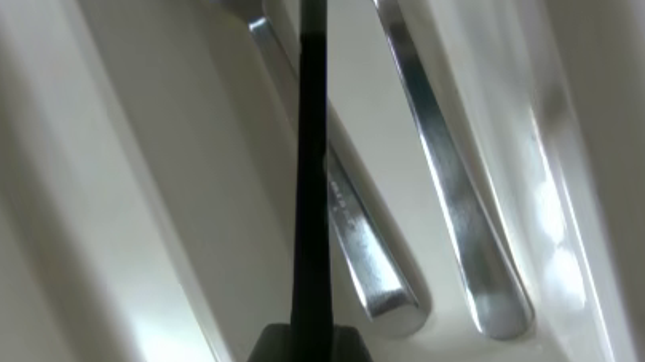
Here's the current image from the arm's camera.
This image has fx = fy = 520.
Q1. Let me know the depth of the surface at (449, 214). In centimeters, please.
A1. 17.7 cm.

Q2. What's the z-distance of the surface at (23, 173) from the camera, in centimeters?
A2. 19.8 cm.

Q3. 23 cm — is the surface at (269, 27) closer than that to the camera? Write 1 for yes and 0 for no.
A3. 1

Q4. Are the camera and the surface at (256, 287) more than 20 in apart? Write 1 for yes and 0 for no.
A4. 0

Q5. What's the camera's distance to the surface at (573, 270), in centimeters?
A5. 17.5 cm.

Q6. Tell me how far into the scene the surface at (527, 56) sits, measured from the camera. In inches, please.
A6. 6.2 in.

